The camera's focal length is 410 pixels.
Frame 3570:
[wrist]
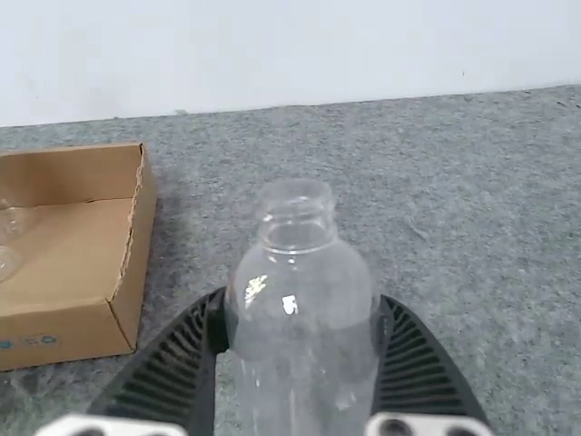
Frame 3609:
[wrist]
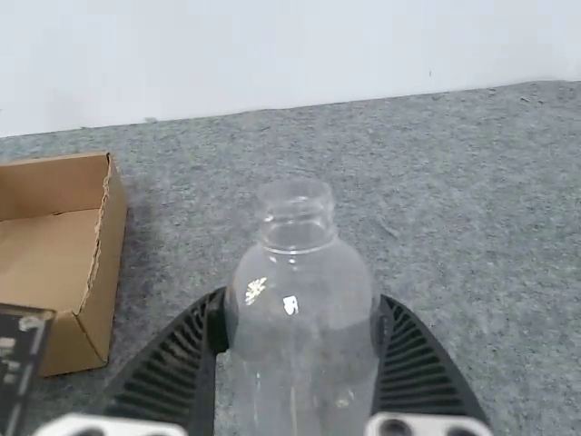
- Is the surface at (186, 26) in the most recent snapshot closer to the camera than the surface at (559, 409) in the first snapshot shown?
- no
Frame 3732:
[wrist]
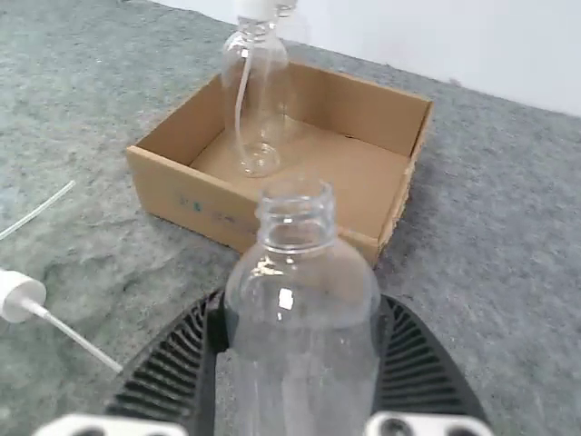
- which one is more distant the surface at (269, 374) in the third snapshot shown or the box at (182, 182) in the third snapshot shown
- the box at (182, 182) in the third snapshot shown
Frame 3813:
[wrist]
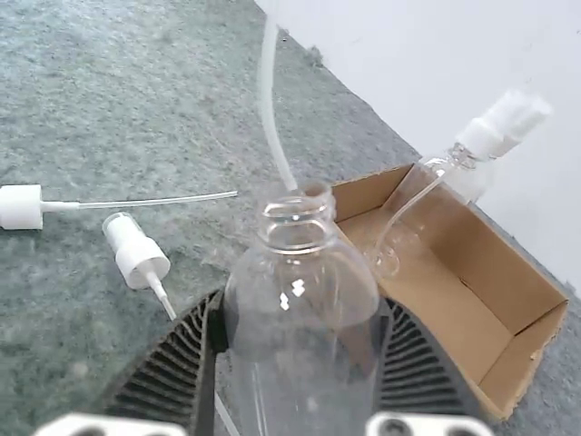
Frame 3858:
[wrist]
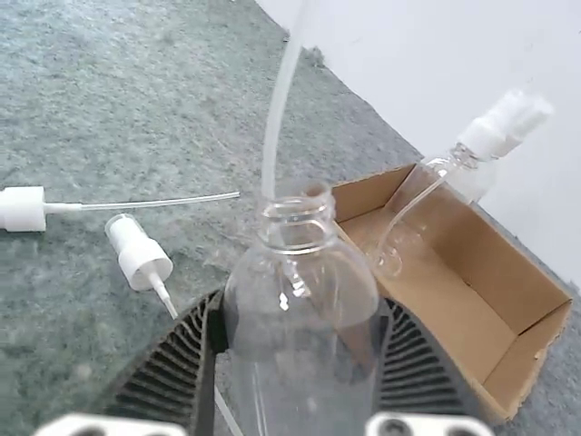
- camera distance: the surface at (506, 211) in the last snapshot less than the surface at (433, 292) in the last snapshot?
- no
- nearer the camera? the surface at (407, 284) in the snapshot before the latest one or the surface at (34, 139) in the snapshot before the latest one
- the surface at (34, 139) in the snapshot before the latest one
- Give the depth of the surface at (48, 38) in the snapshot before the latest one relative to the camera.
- 0.326m
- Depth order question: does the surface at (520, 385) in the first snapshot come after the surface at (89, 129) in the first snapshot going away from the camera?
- no
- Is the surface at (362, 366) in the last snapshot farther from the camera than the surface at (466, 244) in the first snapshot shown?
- no
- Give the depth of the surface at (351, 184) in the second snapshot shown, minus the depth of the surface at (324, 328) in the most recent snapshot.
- 0.238m
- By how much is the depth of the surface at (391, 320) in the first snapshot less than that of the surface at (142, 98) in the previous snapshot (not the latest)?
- 0.210m
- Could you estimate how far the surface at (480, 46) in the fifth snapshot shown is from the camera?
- 0.422m
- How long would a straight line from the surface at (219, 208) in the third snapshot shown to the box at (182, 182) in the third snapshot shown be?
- 0.025m
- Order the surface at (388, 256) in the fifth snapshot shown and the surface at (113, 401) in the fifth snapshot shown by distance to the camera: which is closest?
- the surface at (113, 401) in the fifth snapshot shown
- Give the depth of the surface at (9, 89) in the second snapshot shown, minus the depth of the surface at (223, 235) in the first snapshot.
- 0.091m
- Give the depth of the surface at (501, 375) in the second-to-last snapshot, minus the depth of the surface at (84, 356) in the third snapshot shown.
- 0.041m
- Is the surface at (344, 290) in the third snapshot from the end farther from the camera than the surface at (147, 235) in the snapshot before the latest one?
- no
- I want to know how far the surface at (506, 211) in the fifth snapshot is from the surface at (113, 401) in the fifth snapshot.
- 0.435m
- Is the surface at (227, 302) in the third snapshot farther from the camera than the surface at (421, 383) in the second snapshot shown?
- yes
